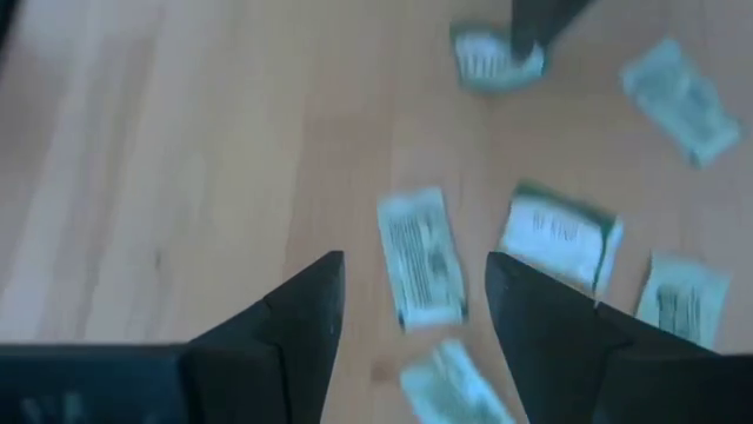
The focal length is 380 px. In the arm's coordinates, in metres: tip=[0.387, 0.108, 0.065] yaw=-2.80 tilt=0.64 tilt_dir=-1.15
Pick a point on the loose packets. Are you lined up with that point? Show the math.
Loose packets: pixel (418, 265)
Where the gripper would land if lowered straight down: (407, 293)
Error right in the image: about 0.006 m
Error up in the image: about 0.013 m
Image right, in the arm's axes = (cos(yaw), sin(yaw)) = (cos(-2.80), sin(-2.80)) = (-0.942, -0.335)
Image up, in the arm's axes = (-sin(yaw), cos(yaw)) = (0.335, -0.942)
Move = error right * image right + error up * image up = 0.006 * (-0.942, -0.335) + 0.013 * (0.335, -0.942) = (-0.001, -0.014) m
Target = tip + move = (0.387, 0.108) + (-0.001, -0.014) = (0.386, 0.094) m
Length of the move = sqrt((-0.001)^2 + (-0.014)^2) = 0.014 m
Lined up (within 0.02 m)? 0.014 < 0.02, so yes
